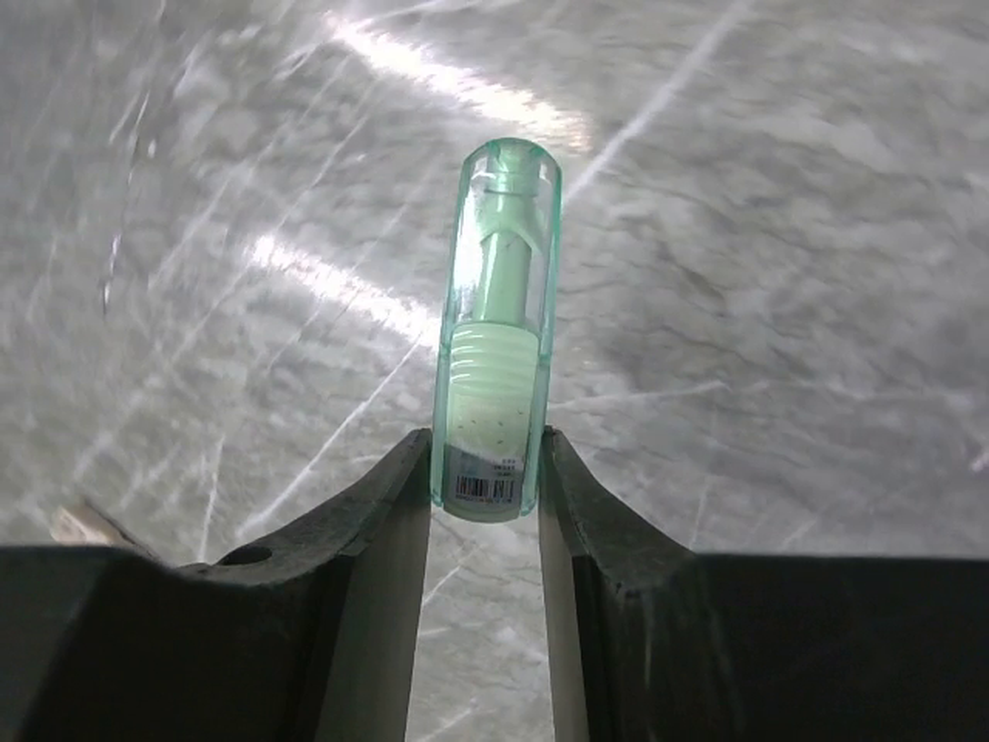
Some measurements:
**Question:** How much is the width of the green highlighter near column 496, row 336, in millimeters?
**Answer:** 24 mm

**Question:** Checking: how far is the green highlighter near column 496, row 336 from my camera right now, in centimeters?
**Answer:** 12.9 cm

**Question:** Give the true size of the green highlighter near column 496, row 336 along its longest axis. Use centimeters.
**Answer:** 8.0 cm

